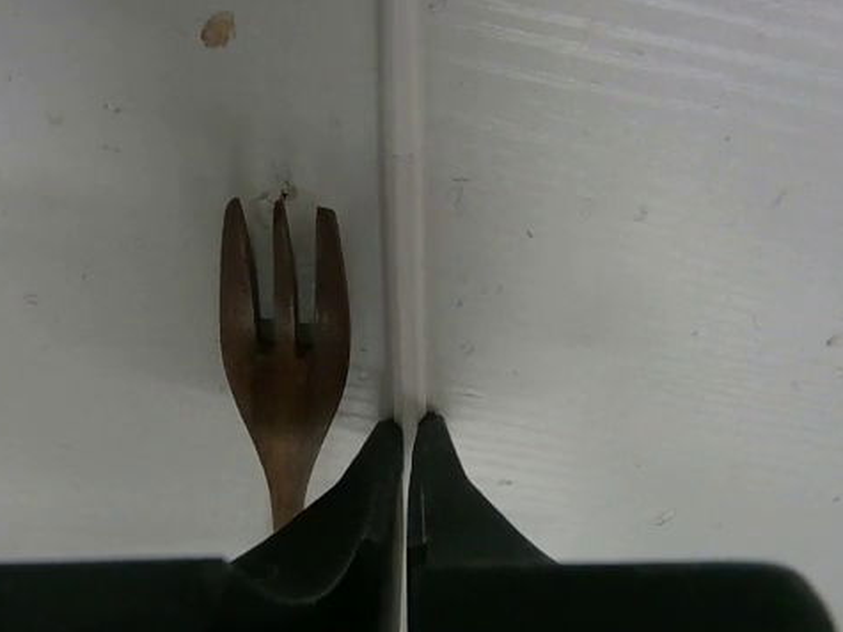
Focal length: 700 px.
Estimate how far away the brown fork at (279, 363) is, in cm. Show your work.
Physical size ~ 2.3 cm
Edge pixels: (224, 363), (348, 363)
Apparent size = 348 - 224 = 124 px
Depth = focal length * physical size / apparent size = 700 * 2.3 / 124 = 13.0 cm
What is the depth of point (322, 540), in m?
0.08
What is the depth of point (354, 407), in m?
0.14
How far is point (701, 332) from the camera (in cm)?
13.6
